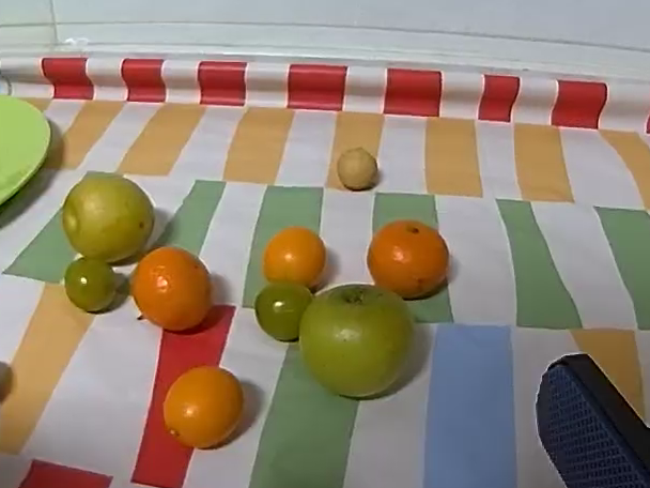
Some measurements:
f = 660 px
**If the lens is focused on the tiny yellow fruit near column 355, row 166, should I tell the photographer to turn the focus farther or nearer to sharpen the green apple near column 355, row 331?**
Nearer.

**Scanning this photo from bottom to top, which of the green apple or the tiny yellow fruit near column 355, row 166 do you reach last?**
The tiny yellow fruit.

